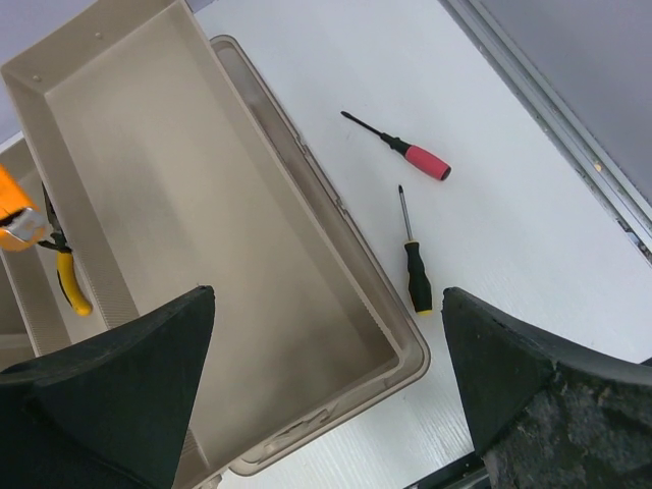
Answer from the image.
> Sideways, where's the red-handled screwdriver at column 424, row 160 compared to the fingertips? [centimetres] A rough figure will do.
Right by 11 cm.
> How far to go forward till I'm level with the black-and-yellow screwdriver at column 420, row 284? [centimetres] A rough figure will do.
17 cm.
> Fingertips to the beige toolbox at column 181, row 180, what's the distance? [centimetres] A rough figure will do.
22 cm.
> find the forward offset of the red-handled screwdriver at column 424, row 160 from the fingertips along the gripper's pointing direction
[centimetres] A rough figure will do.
30 cm.
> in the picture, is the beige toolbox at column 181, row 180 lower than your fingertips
No.
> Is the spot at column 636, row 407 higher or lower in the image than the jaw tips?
Lower.
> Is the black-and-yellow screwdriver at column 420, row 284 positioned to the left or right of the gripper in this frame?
Right.
